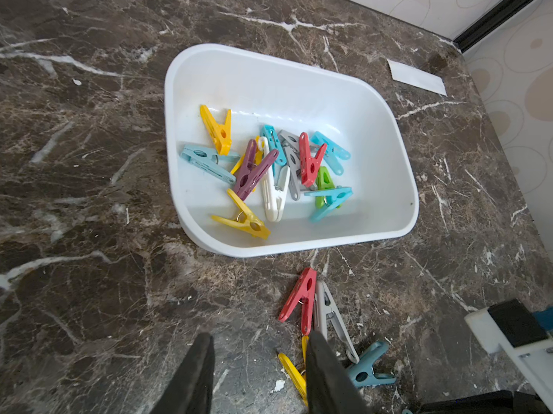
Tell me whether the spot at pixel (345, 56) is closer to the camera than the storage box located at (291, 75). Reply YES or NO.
NO
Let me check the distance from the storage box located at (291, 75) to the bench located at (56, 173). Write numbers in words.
Twenty-two centimetres
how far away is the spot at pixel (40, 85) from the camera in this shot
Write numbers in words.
Nineteen centimetres
